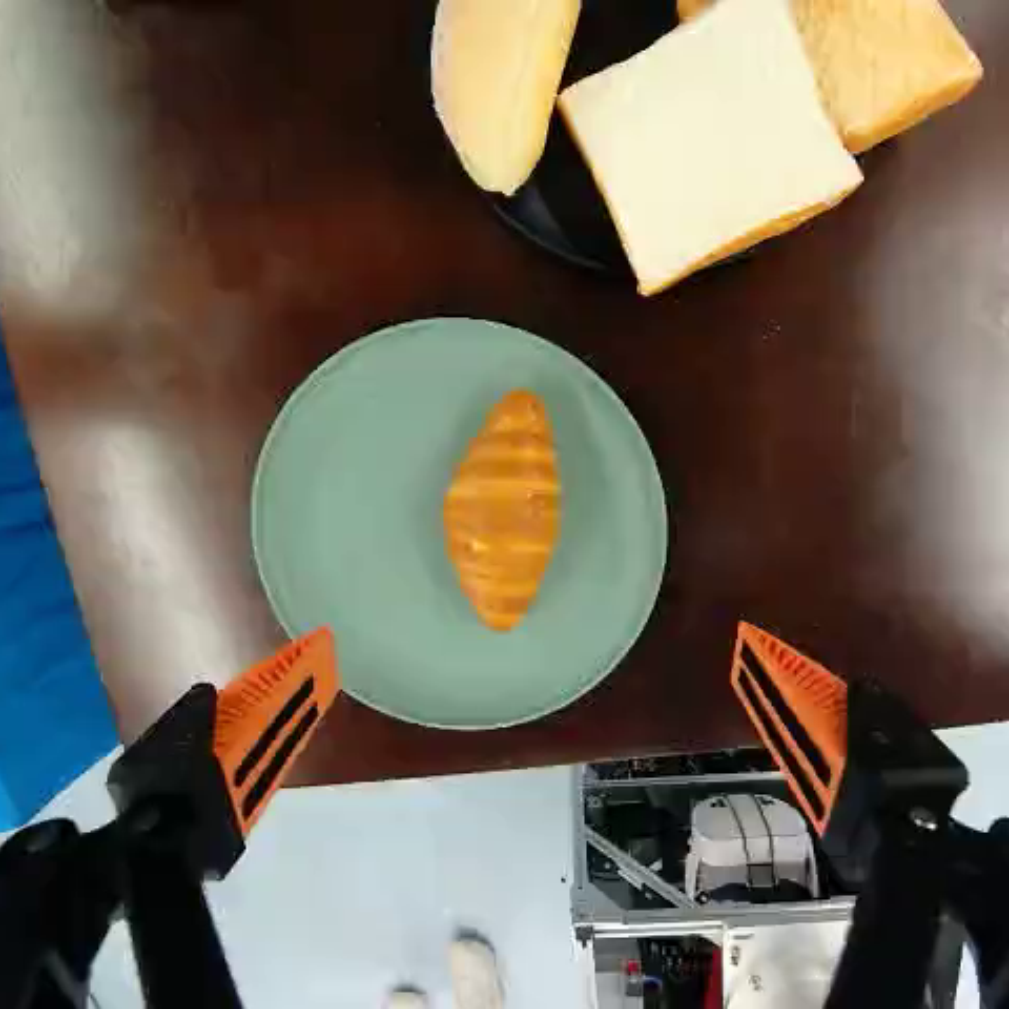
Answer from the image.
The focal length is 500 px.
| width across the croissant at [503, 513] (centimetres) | 6.6 |
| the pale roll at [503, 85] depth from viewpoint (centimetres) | 22.5 |
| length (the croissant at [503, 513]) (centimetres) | 13.8 |
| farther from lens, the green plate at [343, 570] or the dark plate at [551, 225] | green plate |
